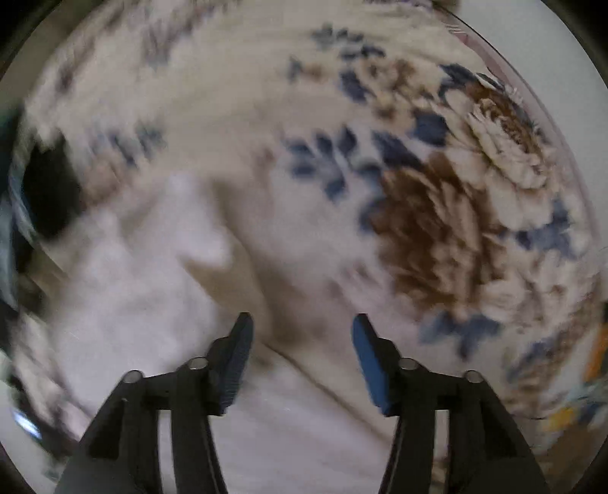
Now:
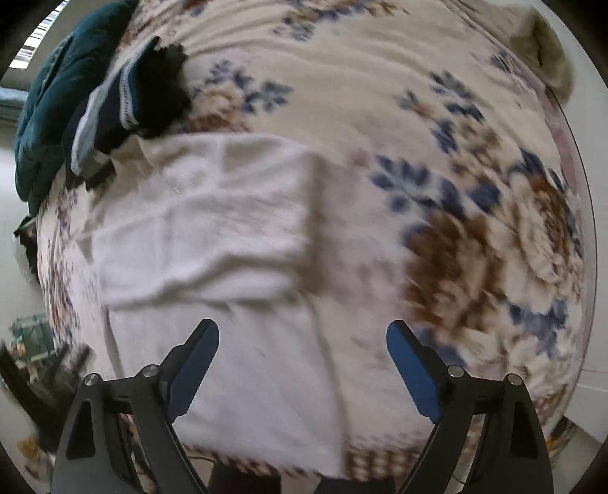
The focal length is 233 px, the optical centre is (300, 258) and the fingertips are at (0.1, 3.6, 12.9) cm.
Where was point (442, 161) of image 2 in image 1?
[363, 114]
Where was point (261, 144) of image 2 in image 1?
[152, 198]
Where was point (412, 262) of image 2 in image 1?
[386, 247]
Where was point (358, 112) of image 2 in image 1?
[243, 107]
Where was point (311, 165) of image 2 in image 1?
[211, 192]
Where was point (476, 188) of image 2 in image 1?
[416, 124]
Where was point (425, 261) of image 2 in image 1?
[401, 237]
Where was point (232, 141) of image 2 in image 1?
[123, 209]
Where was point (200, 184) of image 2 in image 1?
[114, 276]
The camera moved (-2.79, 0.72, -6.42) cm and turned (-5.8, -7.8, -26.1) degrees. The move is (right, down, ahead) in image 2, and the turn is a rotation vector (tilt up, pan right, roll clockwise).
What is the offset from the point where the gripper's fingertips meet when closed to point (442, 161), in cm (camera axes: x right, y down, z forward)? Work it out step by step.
Match in image 1: (363, 114)
Lens distortion: too large to triangulate
Depth by eye ≈ 22.5 cm
Right of the camera ≈ 17.1 cm
Down from the camera ≈ -11.8 cm
From the fingertips = (right, down, depth) − fingertips = (17.1, -11.8, 22.5) − (0.1, 3.6, 12.9) = (17.0, -15.4, 9.6) cm
Is that point where the fingertips would close? no
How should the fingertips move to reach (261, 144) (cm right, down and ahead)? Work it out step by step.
Match in image 1: (152, 198)
Lens distortion: too large to triangulate
Depth by eye ≈ 26.4 cm
Right of the camera ≈ -4.9 cm
Down from the camera ≈ -14.3 cm
From the fingertips = (right, down, depth) − fingertips = (-4.9, -14.3, 26.4) − (0.1, 3.6, 12.9) = (-5.0, -17.9, 13.5) cm
Is that point where the fingertips would close? no
